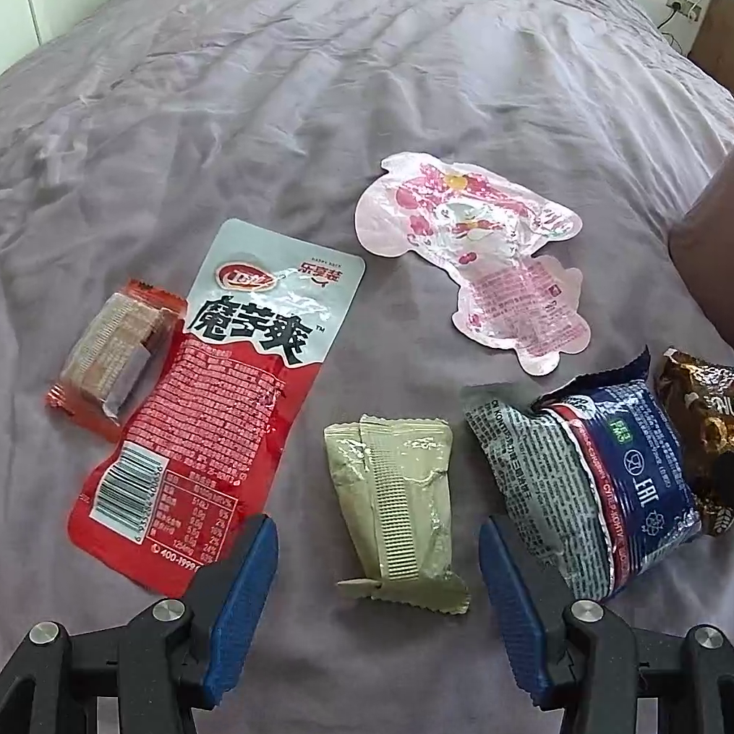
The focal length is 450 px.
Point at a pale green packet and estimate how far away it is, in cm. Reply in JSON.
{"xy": [394, 500], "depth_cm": 12.0}
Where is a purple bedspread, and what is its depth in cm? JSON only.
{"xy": [300, 103], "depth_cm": 22.3}
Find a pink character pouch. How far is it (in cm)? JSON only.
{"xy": [481, 262], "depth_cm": 17.0}
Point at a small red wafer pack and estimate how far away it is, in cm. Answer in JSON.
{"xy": [112, 356], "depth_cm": 13.8}
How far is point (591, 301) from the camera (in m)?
0.171
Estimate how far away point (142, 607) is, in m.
0.116
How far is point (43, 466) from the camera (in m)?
0.128
